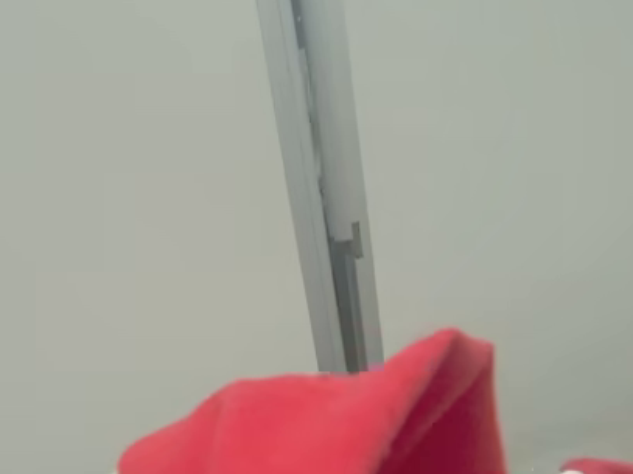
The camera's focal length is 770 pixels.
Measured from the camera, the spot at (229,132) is 28.0 in away.
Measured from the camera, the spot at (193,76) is 27.4 in away.
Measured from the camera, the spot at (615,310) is 34.5 in away.
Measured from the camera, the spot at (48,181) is 25.9 in away.
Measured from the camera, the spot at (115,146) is 26.6 in away.
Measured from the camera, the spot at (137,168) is 27.0 in away.
